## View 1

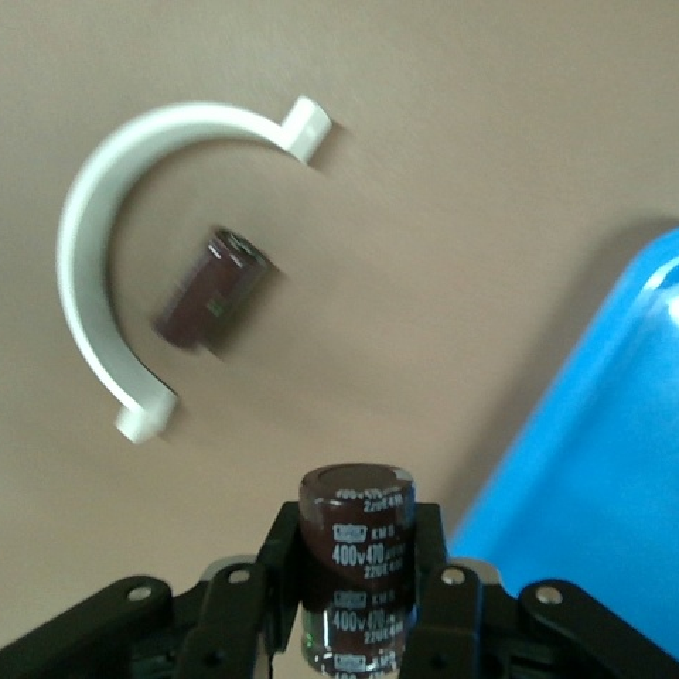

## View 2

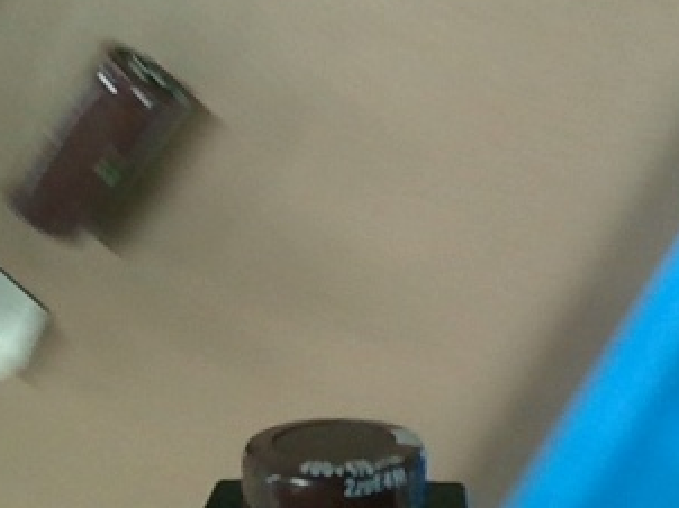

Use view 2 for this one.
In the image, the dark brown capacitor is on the left.
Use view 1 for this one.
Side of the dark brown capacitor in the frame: left.
